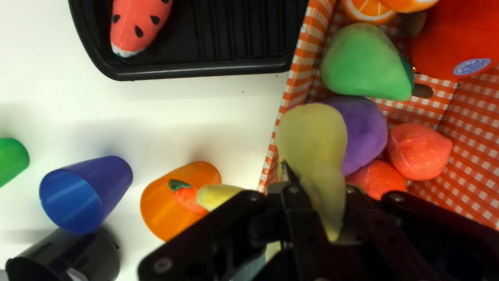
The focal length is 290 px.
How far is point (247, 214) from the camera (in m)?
0.109
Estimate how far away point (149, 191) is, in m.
0.294
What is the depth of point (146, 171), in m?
0.377
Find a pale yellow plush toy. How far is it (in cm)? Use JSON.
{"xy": [312, 136], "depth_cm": 14.6}
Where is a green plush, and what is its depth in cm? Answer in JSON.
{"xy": [362, 62], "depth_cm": 22.3}
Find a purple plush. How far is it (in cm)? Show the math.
Pixel: (367, 132)
Edge pixels: (348, 97), (369, 161)
Apparent size = sqrt((369 - 348)**2 + (161 - 97)**2) = 67 px
Actual size ~ 6.0 cm
Depth = focal length * actual size / apparent size = 290 * 6.0 / 67 = 26.0 cm
